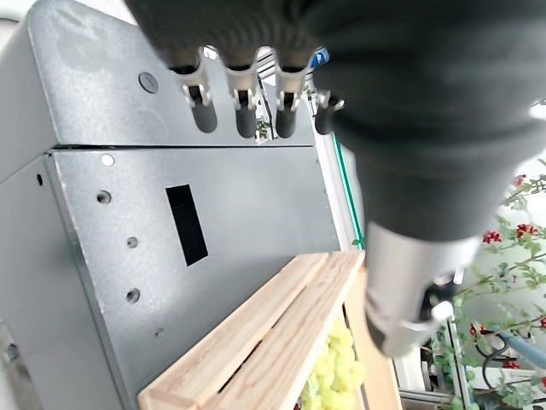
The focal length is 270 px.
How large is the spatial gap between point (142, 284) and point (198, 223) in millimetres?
93

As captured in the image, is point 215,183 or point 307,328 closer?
point 307,328

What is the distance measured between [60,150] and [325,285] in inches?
11.59

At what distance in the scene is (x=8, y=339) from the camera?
0.371 meters

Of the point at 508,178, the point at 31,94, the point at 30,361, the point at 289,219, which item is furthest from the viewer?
the point at 289,219

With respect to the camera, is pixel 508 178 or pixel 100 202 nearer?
pixel 508 178

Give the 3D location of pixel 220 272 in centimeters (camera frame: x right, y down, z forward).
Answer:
(-7.2, 6.3, 32.8)

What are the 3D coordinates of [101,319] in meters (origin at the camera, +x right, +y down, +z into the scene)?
(-0.141, 0.078, 0.212)

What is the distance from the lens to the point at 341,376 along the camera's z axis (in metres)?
0.409

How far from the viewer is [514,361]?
1.186 meters

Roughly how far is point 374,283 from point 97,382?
10.76 inches

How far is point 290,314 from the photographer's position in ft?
0.931

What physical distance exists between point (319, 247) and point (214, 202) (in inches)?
12.91

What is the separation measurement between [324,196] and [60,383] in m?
0.592

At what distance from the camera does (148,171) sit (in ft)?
0.877

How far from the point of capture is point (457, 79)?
0.045 meters

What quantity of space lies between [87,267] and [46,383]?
0.748 ft

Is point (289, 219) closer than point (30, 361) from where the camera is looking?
No

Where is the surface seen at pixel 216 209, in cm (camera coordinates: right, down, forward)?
(-8.1, -1.4, 34.1)

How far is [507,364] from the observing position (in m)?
1.202

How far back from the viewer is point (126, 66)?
26.3 centimetres

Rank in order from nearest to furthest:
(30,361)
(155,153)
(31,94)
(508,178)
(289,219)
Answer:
(508,178), (31,94), (155,153), (30,361), (289,219)

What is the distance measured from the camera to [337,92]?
0.204ft
